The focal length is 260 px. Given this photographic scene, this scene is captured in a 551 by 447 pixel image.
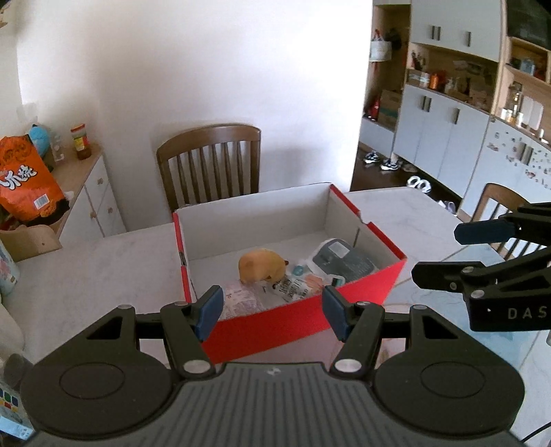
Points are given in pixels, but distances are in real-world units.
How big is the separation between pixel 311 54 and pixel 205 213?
983mm

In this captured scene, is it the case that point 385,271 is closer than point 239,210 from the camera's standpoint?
Yes

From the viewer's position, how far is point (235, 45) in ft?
2.728

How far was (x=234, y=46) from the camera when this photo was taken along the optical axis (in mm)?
835

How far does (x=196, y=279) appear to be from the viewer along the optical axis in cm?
40.9

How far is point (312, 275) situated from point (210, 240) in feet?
0.583

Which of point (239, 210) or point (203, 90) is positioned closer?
point (239, 210)

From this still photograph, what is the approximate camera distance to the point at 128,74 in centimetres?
74.5

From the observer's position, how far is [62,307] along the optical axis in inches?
12.94

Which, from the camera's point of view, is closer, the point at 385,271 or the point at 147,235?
the point at 385,271

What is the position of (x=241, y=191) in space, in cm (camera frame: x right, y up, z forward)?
(-14.8, 17.9, 119.5)

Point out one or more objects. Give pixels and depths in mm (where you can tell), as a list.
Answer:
- yellow plush toy [262,266]: 337 mm
- clear wrapped packet [239,301]
- dark grey pack [343,260]: 376 mm
- snack pouch [298,284]: 373 mm
- orange snack bag [26,182]
- brown wooden chair [210,162]: 1071 mm

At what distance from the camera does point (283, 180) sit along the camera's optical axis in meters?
1.321

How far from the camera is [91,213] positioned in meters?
0.682

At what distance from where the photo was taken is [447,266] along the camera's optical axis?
125mm

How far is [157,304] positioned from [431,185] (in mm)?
2609

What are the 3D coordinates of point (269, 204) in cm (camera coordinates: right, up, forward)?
(-0.6, 4.2, 42.9)

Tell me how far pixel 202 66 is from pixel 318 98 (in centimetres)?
56.1
